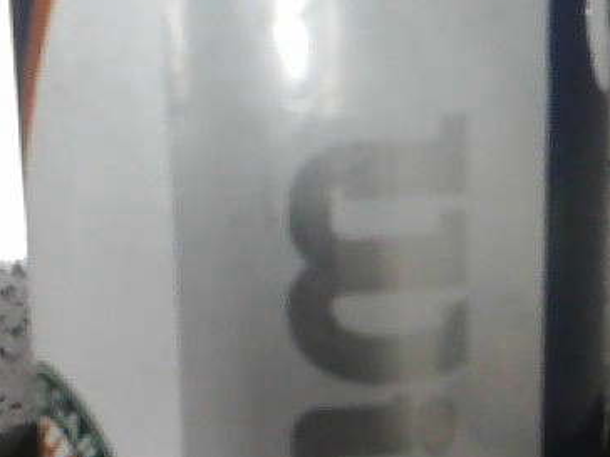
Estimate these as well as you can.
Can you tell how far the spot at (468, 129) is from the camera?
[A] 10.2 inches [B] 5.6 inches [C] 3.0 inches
[C]

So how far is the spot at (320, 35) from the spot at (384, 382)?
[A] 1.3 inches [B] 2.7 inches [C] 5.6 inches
[A]

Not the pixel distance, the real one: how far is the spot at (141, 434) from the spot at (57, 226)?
0.9 inches.

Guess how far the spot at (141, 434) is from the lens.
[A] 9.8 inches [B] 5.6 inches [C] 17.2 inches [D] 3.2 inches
[D]

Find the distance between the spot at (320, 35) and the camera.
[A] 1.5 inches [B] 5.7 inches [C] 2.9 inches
[C]

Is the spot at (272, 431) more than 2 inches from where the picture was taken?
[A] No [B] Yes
[B]

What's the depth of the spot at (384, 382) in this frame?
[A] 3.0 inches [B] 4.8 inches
[A]

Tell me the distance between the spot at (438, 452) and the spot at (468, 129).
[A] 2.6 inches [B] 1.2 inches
[B]

